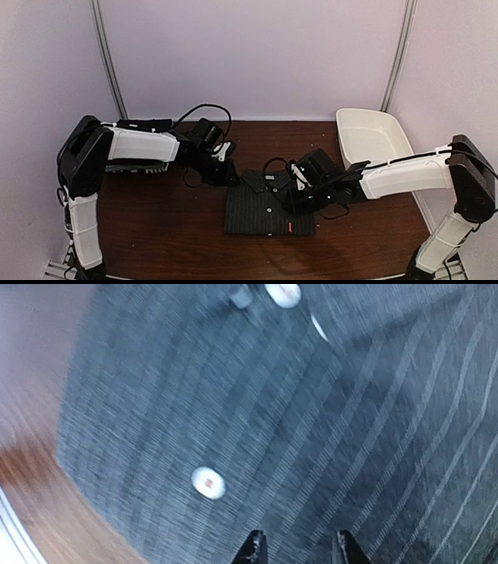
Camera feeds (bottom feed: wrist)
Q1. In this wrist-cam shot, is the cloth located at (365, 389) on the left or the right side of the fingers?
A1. For the cloth located at (365, 389), it's right.

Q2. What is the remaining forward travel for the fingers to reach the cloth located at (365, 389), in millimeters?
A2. 42 mm.

